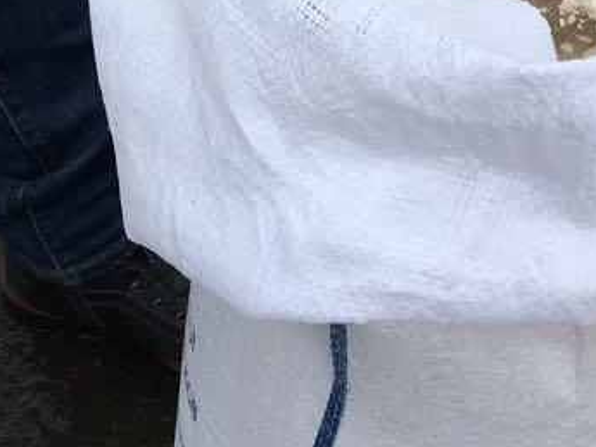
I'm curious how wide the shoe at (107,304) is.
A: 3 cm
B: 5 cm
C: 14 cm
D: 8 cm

D

